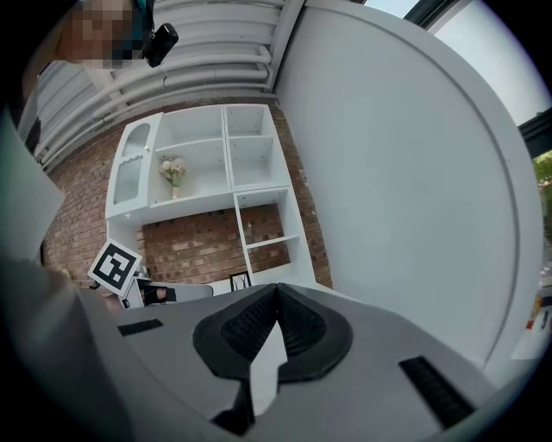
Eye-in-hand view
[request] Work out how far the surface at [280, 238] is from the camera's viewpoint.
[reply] 598 millimetres
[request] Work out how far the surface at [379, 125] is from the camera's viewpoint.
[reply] 399 millimetres
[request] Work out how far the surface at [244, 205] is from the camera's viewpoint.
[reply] 746 millimetres
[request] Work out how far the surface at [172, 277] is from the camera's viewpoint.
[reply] 674 millimetres
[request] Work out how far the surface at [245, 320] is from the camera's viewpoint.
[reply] 64 millimetres
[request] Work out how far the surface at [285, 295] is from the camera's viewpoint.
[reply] 88 millimetres
